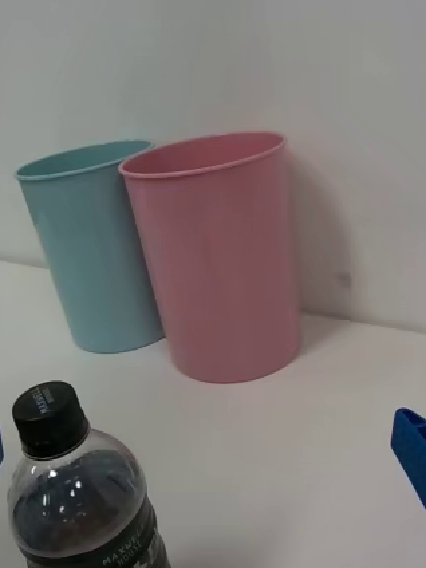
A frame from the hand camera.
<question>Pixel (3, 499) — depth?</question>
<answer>Its depth is about 43.5 cm.</answer>
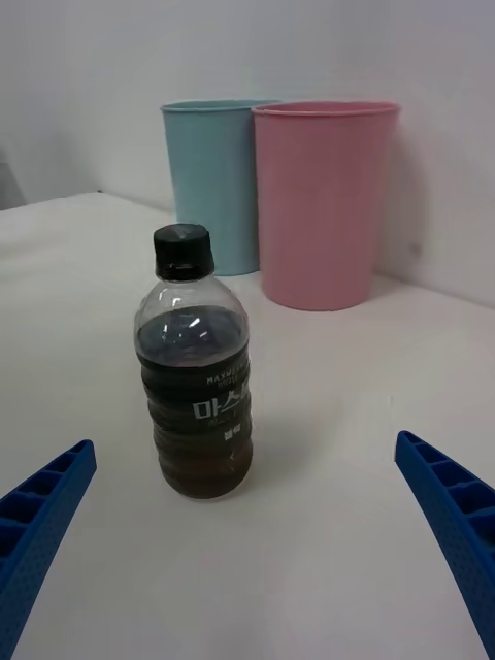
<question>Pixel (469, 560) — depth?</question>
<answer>Its depth is about 9.0 cm.</answer>
